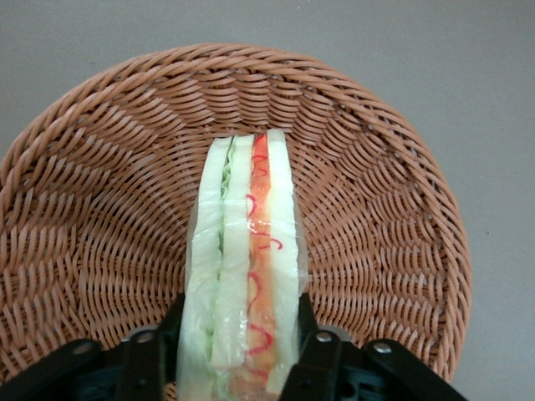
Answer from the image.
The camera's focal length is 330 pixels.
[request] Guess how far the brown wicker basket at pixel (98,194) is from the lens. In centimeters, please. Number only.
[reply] 21.9
